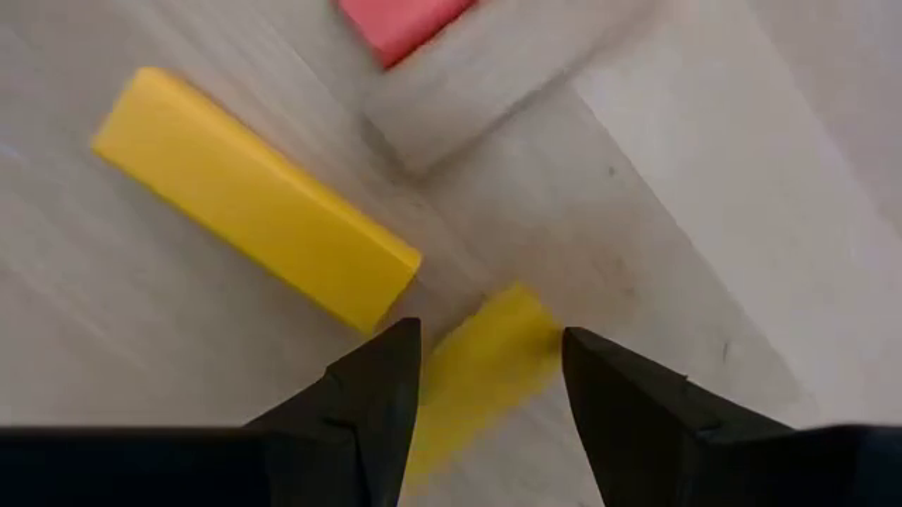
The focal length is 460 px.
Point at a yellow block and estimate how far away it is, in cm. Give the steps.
Pixel: (171, 138)
Opposite edges: (118, 102), (399, 293)
Size in pixels = √((399 − 118)² + (293 − 102)²) = 340 px
Real size ≈ 7.8 cm
Distance from the camera = focal length × real size / size in pixels = 460 × 7.8 / 340 = 10.6 cm
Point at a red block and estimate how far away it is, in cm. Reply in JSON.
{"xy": [399, 23], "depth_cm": 10.5}
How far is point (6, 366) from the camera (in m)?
0.128
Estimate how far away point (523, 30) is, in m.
0.113
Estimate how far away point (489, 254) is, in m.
0.128
